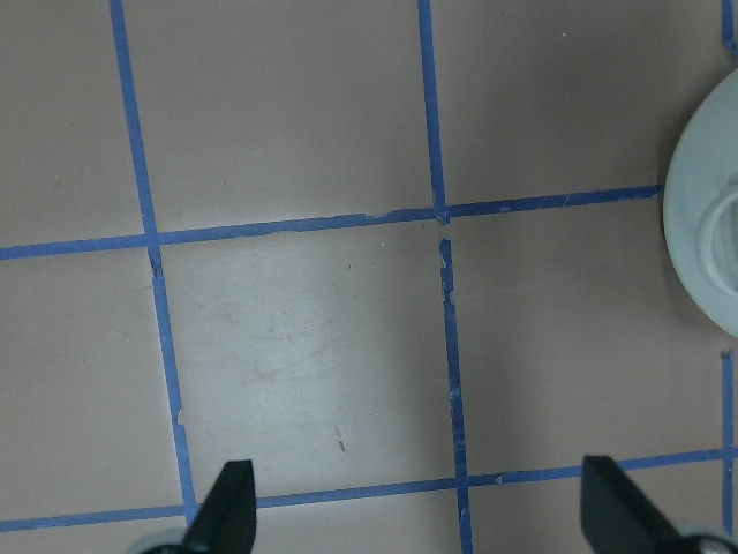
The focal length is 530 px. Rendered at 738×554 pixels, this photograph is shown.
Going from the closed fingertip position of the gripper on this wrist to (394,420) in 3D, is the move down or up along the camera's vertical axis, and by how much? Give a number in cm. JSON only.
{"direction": "down", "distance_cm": 6.6}

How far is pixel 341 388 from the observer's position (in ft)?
1.52

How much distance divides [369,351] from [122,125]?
0.27 meters

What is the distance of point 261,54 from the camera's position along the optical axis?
1.392 ft

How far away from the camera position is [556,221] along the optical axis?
1.468 ft

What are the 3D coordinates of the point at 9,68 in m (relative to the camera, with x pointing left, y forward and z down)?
(0.287, 0.420, -0.166)

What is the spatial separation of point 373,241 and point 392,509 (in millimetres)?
240

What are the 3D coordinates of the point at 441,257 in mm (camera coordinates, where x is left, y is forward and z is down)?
(-58, 450, -18)

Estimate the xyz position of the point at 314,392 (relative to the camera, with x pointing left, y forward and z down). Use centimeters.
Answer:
(5.0, 46.2, 9.8)

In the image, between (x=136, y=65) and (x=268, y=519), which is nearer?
(x=136, y=65)

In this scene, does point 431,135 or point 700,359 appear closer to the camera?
point 431,135

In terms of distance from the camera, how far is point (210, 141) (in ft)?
1.42

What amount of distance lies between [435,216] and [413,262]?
0.04 m

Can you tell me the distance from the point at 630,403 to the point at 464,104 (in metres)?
0.30

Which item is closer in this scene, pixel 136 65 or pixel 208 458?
pixel 136 65

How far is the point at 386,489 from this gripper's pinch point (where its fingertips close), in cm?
34.2

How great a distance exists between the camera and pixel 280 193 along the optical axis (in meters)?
0.44

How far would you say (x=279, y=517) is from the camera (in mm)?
477

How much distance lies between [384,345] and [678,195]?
0.26m

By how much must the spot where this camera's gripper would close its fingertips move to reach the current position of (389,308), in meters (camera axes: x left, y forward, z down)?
(-0.002, 0.294, -0.032)

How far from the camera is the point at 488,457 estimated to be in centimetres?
47.4

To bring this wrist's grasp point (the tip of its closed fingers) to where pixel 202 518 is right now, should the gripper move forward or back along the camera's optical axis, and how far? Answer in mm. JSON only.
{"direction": "back", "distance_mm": 45}

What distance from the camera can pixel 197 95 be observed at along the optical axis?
42.7 cm

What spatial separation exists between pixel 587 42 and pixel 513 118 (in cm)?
8.3

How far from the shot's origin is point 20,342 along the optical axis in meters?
0.45
